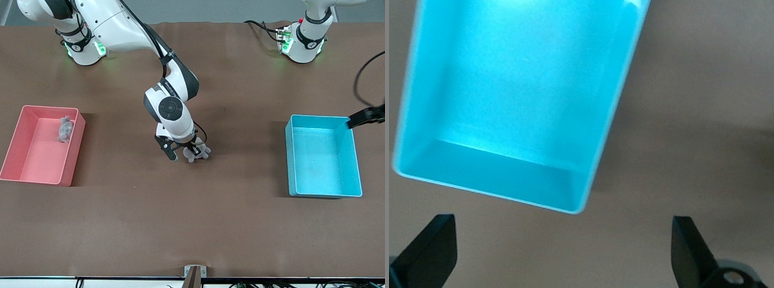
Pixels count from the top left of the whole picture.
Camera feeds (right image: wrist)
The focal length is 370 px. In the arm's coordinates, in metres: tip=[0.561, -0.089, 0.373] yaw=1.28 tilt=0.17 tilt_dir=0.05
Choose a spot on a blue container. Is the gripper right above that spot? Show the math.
Blue container: pixel (612, 95)
Where the gripper would land: (564, 78)
Gap right in the picture ≈ 0.059 m
Gap up in the picture ≈ -0.004 m
Picture right, in the arm's axes = (cos(yaw), sin(yaw)) = (cos(1.28), sin(1.28)) = (0.287, 0.958)
Picture up, in the arm's axes = (-sin(yaw), cos(yaw)) = (-0.958, 0.287)
Move = gap right × picture right + gap up × picture up = 0.059 × (0.287, 0.958) + (-0.004) × (-0.958, 0.287) = (0.021, 0.055) m
New position = tip + move = (0.561, -0.089) + (0.021, 0.055) = (0.582, -0.034) m
Distance to move = √(0.021² + 0.055²) = 0.059 m
Lined up (within 0.02 m)? 0.059 ≥ 0.02, so no
